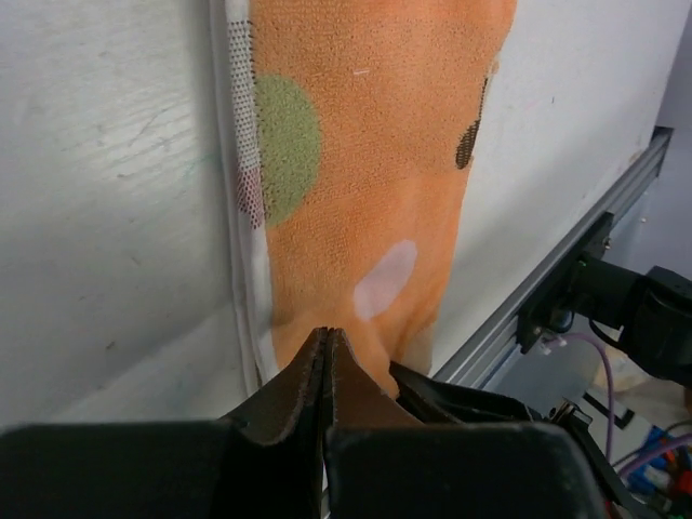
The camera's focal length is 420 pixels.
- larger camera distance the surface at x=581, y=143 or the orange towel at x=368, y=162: surface at x=581, y=143
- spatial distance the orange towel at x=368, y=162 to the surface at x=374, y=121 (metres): 0.015
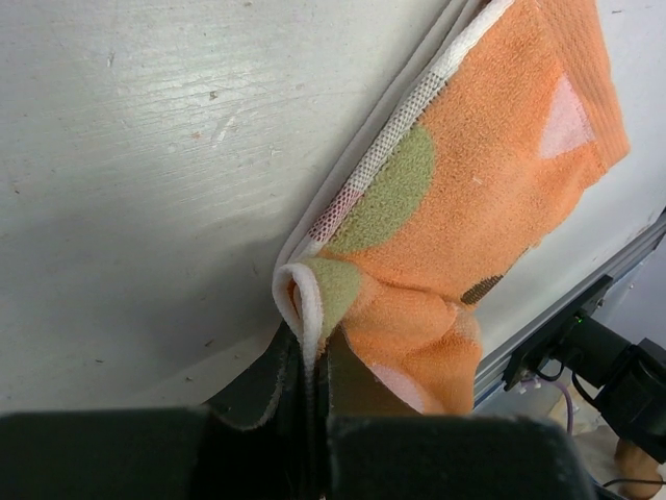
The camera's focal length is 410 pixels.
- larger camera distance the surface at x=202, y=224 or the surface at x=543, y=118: surface at x=543, y=118
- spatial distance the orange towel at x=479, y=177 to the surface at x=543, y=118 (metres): 0.035
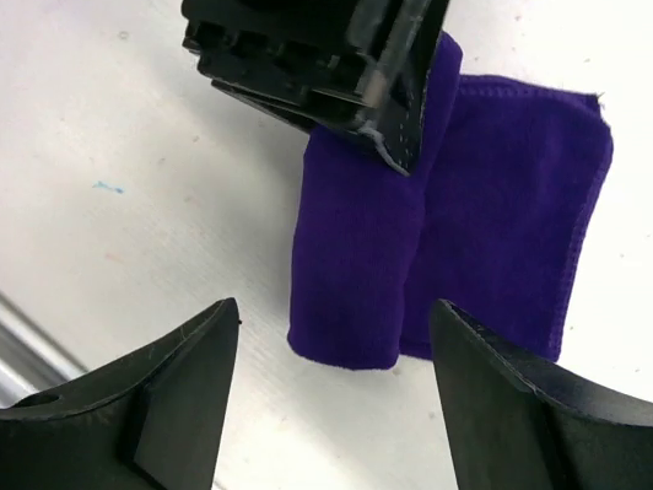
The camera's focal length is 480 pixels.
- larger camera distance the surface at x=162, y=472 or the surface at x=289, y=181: surface at x=289, y=181
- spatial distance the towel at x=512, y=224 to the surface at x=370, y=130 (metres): 0.119
